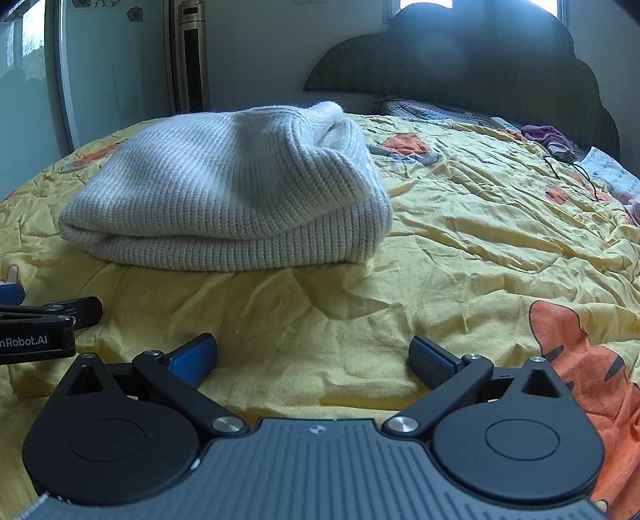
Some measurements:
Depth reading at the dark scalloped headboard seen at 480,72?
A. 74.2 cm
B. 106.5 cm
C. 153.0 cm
B. 106.5 cm

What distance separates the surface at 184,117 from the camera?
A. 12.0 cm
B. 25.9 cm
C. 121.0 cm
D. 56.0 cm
B. 25.9 cm

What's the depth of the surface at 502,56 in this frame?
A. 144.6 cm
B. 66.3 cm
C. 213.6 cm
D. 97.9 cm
D. 97.9 cm

